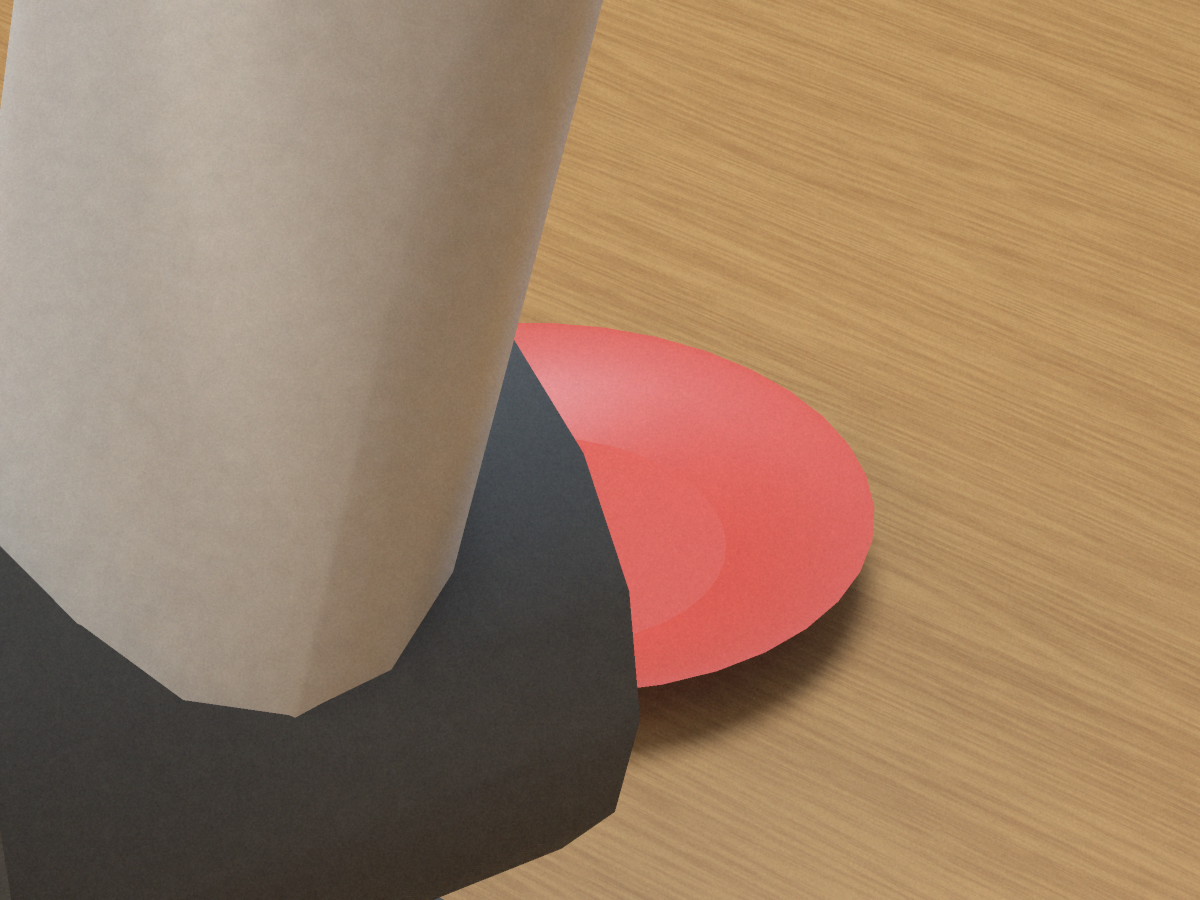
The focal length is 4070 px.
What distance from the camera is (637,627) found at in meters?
0.866

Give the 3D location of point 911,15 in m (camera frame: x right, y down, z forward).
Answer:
(0.086, -0.119, 1.118)

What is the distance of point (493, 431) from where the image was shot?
634 mm

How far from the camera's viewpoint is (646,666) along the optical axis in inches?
33.04

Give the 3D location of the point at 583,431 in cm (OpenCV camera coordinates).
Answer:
(-0.4, -0.4, 92.7)

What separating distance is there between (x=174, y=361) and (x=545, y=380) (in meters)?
0.385

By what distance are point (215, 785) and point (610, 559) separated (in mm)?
75

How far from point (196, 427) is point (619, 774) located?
125 mm

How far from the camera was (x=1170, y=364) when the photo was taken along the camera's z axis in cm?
97.2

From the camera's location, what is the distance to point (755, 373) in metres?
0.933

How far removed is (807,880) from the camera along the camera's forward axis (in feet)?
2.640

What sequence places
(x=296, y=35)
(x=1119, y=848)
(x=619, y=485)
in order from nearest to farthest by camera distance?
1. (x=296, y=35)
2. (x=1119, y=848)
3. (x=619, y=485)

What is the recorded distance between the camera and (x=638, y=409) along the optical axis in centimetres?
92.8

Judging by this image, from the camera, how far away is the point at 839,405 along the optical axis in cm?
95.1

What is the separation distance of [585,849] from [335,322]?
0.930 feet

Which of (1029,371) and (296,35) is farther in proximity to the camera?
(1029,371)

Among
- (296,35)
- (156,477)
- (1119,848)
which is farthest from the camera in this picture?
(1119,848)

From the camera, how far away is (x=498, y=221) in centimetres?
54.7

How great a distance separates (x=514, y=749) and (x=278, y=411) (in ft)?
0.322

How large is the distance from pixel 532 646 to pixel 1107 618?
0.922ft

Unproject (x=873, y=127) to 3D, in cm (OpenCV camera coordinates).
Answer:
(7.2, -8.4, 106.4)

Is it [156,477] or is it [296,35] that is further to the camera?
[156,477]
